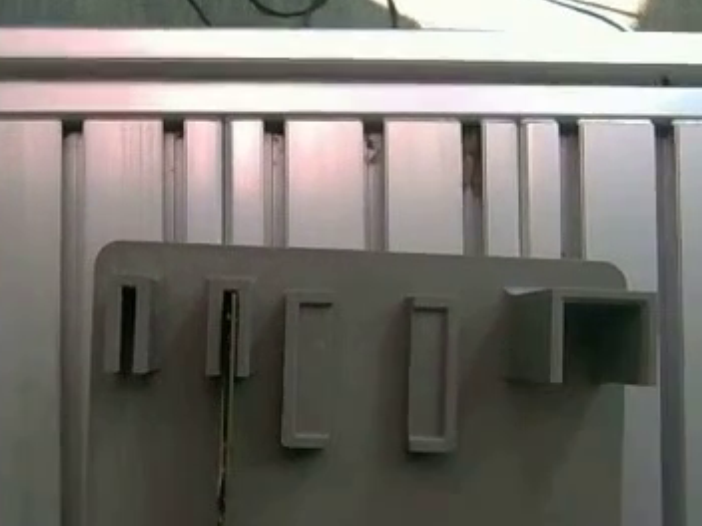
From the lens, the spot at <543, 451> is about 312 millimetres away.
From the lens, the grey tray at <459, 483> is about 306 millimetres away.
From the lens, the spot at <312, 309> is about 294 millimetres away.
